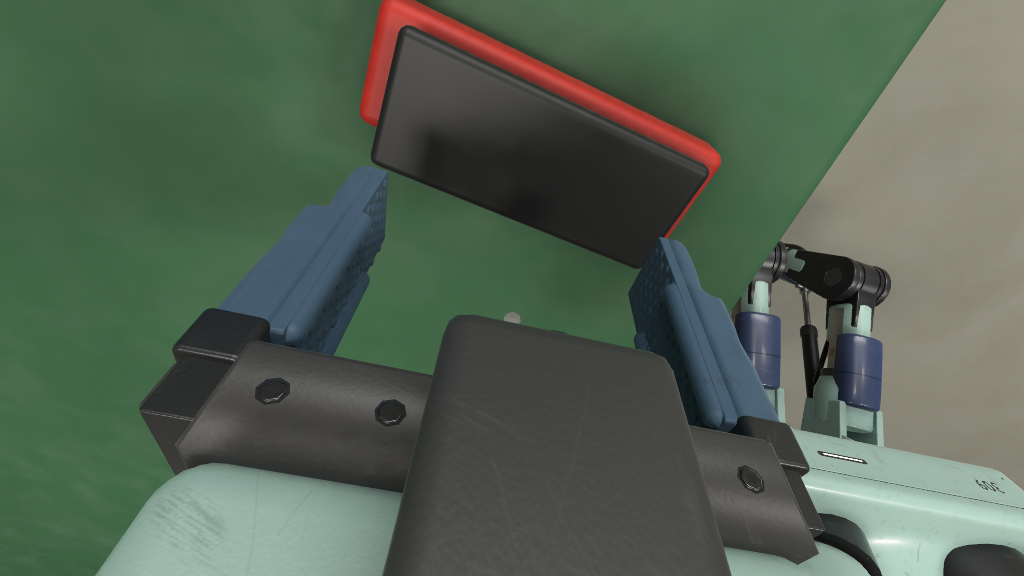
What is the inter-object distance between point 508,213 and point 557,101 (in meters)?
0.053

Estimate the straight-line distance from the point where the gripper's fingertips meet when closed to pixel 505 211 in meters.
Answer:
0.047

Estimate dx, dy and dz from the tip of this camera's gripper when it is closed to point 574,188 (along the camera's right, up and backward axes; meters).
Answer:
(0.025, 0.026, -0.035)

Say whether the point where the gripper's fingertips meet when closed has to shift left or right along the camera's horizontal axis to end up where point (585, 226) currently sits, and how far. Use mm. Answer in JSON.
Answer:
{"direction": "right", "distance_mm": 32}

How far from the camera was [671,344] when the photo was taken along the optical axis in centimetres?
12.6

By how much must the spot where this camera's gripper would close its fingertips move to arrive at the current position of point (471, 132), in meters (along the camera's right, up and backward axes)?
(-0.019, 0.046, -0.023)

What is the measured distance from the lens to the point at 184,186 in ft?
0.832

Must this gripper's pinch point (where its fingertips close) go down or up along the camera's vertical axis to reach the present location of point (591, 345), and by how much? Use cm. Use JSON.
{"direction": "down", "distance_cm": 2.6}

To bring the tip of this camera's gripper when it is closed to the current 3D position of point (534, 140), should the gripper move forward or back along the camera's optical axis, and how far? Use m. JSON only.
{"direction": "forward", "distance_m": 0.024}

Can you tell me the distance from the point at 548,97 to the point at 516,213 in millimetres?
52

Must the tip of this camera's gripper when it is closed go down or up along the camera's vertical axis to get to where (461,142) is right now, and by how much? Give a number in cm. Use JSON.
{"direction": "up", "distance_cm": 4.3}

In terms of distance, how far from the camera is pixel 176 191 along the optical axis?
0.839ft

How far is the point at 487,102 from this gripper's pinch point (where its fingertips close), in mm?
59

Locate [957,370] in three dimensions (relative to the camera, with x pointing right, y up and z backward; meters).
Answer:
(1.489, -0.276, -1.448)

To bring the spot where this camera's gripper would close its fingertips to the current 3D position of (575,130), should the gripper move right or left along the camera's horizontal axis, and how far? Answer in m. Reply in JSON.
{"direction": "right", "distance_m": 0.024}

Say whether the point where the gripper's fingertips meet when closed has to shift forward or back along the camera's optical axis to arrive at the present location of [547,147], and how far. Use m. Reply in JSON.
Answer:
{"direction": "forward", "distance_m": 0.025}

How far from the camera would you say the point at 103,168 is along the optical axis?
249 mm

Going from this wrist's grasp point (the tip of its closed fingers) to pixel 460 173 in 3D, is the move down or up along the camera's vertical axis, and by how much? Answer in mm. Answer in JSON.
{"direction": "up", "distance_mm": 32}

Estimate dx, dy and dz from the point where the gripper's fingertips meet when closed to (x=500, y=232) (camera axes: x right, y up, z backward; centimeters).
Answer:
(-0.9, 1.5, -10.5)

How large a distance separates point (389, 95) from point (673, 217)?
13.3 centimetres
